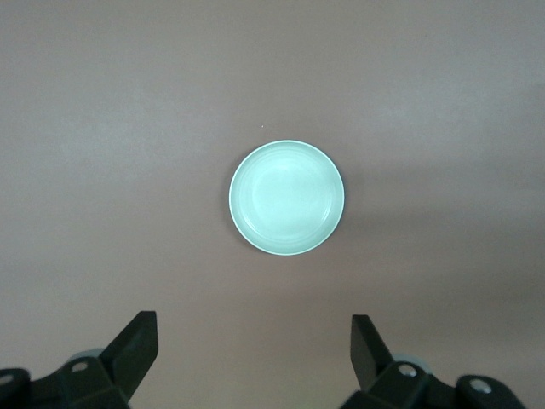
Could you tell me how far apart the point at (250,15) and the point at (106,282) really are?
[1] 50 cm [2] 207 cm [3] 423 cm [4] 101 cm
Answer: 1
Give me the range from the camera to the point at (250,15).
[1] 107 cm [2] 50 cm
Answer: 2
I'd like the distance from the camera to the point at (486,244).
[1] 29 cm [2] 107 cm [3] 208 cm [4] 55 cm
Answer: 4
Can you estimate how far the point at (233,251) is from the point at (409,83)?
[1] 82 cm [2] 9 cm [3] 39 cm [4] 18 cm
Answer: 3
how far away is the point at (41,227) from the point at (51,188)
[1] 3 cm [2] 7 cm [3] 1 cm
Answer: 2
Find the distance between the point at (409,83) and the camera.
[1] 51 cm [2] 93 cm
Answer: 1
